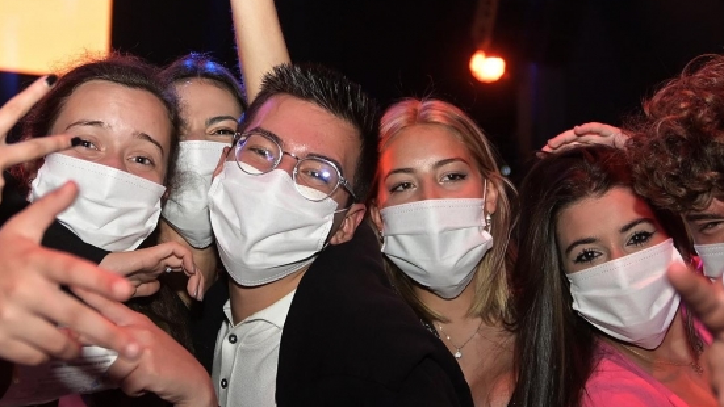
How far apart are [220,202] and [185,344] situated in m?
0.41

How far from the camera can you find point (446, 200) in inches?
107

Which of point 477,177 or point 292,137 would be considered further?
point 477,177

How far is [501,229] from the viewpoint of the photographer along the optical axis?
2990 millimetres

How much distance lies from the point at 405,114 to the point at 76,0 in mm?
2372

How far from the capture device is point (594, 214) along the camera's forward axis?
2.64 meters

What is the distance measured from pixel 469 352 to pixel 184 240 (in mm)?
1037

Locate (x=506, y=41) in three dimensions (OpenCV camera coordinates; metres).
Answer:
(0.96, -1.08, 5.59)

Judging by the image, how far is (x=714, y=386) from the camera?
1428mm

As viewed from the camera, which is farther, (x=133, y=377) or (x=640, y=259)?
(x=640, y=259)

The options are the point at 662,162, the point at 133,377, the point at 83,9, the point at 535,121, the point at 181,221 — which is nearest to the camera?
the point at 133,377

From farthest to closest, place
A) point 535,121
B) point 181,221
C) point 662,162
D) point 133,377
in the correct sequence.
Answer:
point 535,121, point 181,221, point 662,162, point 133,377

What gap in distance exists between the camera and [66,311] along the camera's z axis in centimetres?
119

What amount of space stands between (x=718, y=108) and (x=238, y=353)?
4.96 ft

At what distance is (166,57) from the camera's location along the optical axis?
469 cm

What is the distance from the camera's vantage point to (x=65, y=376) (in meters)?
1.78

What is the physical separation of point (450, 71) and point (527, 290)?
3168 millimetres

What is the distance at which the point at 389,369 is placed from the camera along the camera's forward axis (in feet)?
6.63

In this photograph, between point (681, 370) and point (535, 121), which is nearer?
point (681, 370)

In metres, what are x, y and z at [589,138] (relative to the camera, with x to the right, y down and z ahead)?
(0.77, -0.22, 2.87)

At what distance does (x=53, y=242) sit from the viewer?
2.13 meters

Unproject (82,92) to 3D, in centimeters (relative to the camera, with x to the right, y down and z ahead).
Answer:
(-80, -32, 241)

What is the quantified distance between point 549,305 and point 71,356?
1.78 meters
